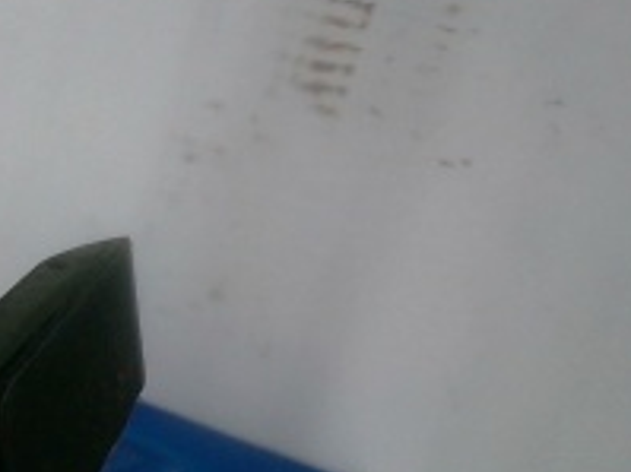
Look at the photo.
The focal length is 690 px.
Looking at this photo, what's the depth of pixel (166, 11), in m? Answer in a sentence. In camera coordinates, pixel (166, 11) has a depth of 0.359 m.
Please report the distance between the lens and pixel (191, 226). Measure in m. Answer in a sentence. Relative to the camera, pixel (191, 226) sits at a depth of 0.369 m.
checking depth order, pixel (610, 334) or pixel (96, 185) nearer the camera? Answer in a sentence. Between pixel (610, 334) and pixel (96, 185), the one closer to the camera is pixel (610, 334).
